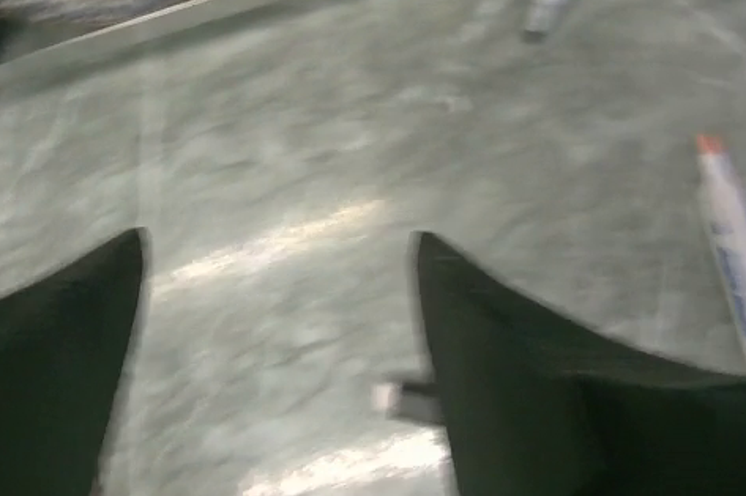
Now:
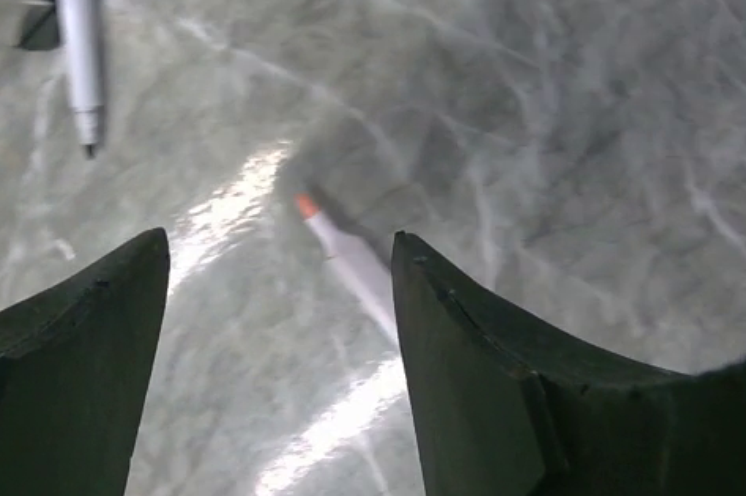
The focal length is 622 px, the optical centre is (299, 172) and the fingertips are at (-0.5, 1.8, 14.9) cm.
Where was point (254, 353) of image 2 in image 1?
[587, 247]
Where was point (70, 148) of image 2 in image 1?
[507, 31]
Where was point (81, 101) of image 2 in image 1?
out of view
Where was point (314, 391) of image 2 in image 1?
[626, 296]
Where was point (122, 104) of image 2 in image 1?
[572, 15]
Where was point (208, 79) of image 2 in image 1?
[658, 22]
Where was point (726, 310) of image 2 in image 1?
out of view
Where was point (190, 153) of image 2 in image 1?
[613, 72]
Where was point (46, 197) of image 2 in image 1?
[463, 61]
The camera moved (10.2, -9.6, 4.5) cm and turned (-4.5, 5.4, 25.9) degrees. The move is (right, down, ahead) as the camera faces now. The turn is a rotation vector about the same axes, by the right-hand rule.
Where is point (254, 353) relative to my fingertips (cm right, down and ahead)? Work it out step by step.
Same point in image 1: (587, 247)
Lens distortion: small
Corrected for the turn = (587, 247) rotated by (4.5, -5.4, -25.9) degrees = (514, 82)
Parallax in y = 82 - 353 = -271 px
Pixels from centre = 82 - 172 = -90 px
Depth = (focal length × move down - pixels from centre × move ahead) / parallax = (622 × (-9.6) - (-90) × 4.5) / (-271) = (-5971.2 - (-405)) / (-271) = -5566.2 / (-271) = 20.5 cm
Right of the camera = (x - centre x) × depth / focal length = (254 - 299) × 20.5 / 622 = -1.5 cm
Down from the camera = (y - centre y) × depth / focal length = (353 - 172) × 20.5 / 622 = 6.0 cm
Offset = (right, down, depth) - fingertips = (-1.5, 6.0, 20.5) - (-0.5, 1.8, 14.9) = (-1.0, 4.2, 5.6) cm
If I closed now, would that point be between the fingertips? no
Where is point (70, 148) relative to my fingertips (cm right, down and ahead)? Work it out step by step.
Same point in image 1: (507, 31)
Lens distortion: small
Corrected for the turn = (507, 31) rotated by (4.5, -5.4, -25.9) degrees = (357, -81)
Parallax in x = 357 - 70 = 287 px
Pixels from centre = 357 - 299 = 58 px
Depth = (focal length × move right - pixels from centre × move ahead) / parallax = (622 × 10.2 - 58 × 4.5) / 287 = (6344.4 - 261) / 287 = 6083.4 / 287 = 21.2 cm
Right of the camera = (x - centre x) × depth / focal length = (70 - 299) × 21.2 / 622 = -7.8 cm
Down from the camera = (y - centre y) × depth / focal length = (148 - 172) × 21.2 / 622 = -0.8 cm
Offset = (right, down, depth) - fingertips = (-7.8, -0.8, 21.2) - (-0.5, 1.8, 14.9) = (-7.3, -2.6, 6.3) cm
If I closed now, would that point be between the fingertips? no
